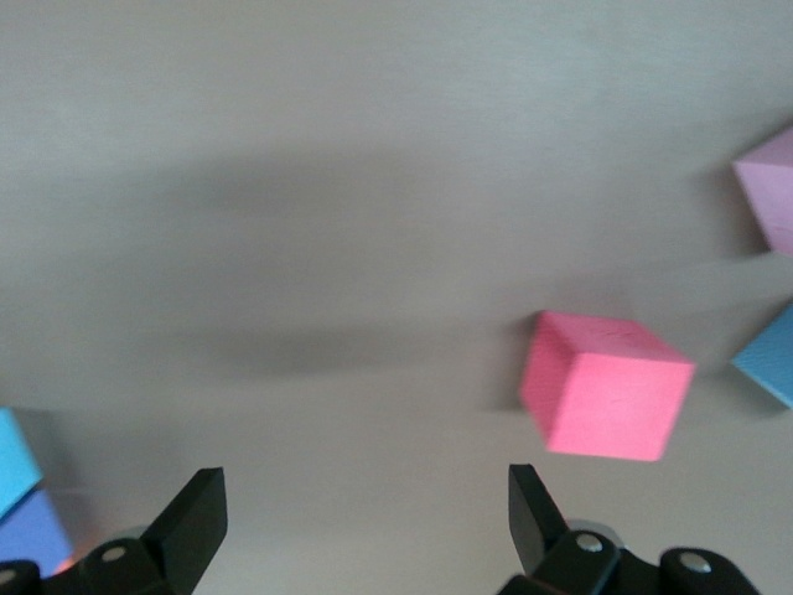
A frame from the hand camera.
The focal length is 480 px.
Please state the horizontal and vertical adjustment that aligns the gripper's axis with the pink block at pixel [604, 387].
A: 12 centimetres right / 0 centimetres up
B: 12 centimetres left / 0 centimetres up
Answer:
A: 12 centimetres right / 0 centimetres up
Is the gripper more to the left than the purple block at pixel [31, 532] is?
A: Yes
B: No
Answer:
B: No
How big is the gap between the gripper tips and the light blue block at pixel [20, 474]?
A: 47 centimetres
B: 12 centimetres
C: 30 centimetres
D: 19 centimetres
Answer:
C: 30 centimetres
In the end effector frame, what up/down move lines me up with the purple block at pixel [31, 532]?
A: 12 centimetres down
B: 12 centimetres up
Answer:
A: 12 centimetres down
